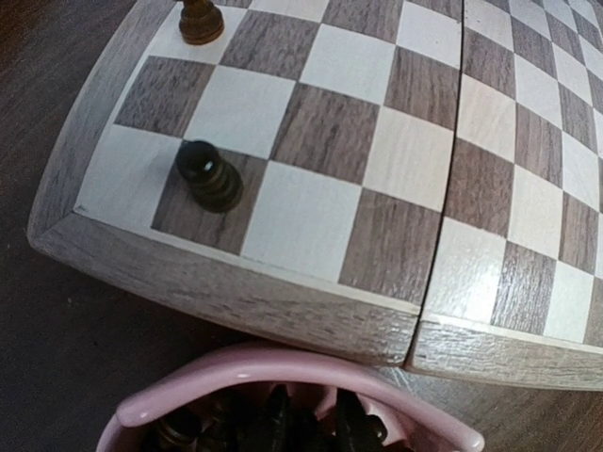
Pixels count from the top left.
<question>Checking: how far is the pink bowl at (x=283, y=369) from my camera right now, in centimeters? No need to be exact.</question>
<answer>7 centimeters.</answer>
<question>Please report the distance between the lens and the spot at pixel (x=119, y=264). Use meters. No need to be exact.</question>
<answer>0.09 meters.</answer>
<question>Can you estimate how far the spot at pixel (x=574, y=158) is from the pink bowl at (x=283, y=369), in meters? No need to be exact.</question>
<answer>0.15 meters.</answer>
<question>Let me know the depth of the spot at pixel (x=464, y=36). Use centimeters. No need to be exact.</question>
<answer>11 centimeters.</answer>
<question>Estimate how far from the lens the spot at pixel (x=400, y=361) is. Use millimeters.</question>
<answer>91 millimeters.</answer>
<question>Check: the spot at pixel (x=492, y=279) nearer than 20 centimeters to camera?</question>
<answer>Yes.</answer>
